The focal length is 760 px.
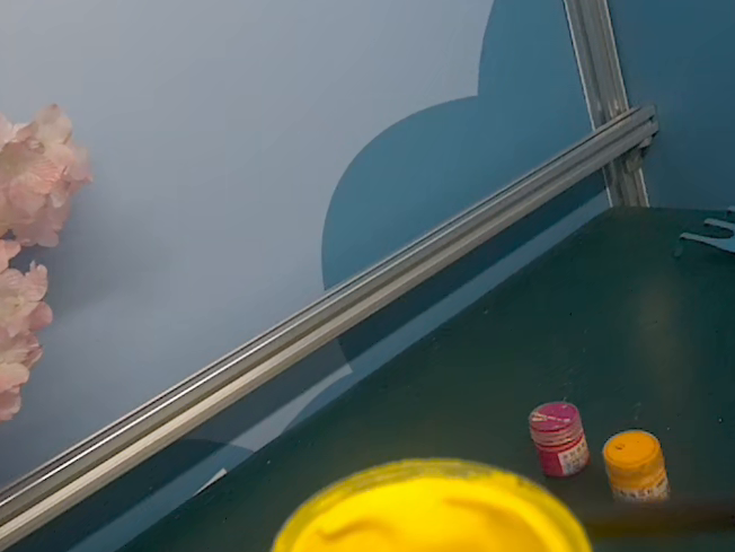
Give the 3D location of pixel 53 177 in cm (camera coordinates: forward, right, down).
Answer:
(42.0, -16.7, -5.0)

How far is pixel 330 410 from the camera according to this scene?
2.114 ft

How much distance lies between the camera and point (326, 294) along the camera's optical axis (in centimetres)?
64.5

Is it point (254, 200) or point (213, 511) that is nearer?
point (213, 511)

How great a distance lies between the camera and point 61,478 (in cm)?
54.6

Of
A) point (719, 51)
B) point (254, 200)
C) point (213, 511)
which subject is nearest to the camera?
point (213, 511)

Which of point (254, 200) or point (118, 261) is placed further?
point (254, 200)

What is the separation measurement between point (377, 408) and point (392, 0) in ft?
1.092

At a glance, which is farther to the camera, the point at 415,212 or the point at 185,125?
the point at 415,212

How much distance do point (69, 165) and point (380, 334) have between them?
1.104 feet

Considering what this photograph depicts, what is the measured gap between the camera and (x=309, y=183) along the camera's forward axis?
2.144ft

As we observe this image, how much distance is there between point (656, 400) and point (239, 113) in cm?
37.3

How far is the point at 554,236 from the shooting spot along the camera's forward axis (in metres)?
0.799

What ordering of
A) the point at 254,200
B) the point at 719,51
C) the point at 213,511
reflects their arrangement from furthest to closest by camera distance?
1. the point at 719,51
2. the point at 254,200
3. the point at 213,511

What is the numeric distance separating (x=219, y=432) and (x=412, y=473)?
1.872 feet

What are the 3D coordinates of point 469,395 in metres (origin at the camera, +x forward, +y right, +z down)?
(0.592, 0.081, 0.086)

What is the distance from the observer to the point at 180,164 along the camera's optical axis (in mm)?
592

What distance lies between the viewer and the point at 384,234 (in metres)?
0.703

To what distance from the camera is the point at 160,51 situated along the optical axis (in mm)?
566

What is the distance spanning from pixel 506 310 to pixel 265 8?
1.066 feet

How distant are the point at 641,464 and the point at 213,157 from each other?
378 mm

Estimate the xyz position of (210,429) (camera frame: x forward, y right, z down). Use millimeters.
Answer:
(621, -121, 111)

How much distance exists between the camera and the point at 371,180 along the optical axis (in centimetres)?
68.6
